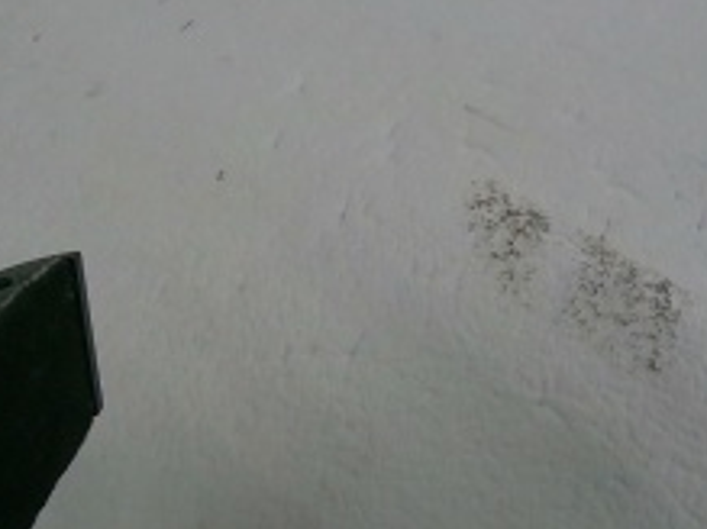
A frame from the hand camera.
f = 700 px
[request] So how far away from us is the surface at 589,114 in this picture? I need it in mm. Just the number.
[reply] 169
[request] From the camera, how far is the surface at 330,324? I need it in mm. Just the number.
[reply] 146
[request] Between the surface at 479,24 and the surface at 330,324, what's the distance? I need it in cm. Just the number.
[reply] 9.5
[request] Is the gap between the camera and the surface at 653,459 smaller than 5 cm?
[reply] No
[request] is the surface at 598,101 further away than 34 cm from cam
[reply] No
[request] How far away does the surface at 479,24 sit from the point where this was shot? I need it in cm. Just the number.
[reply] 18.7
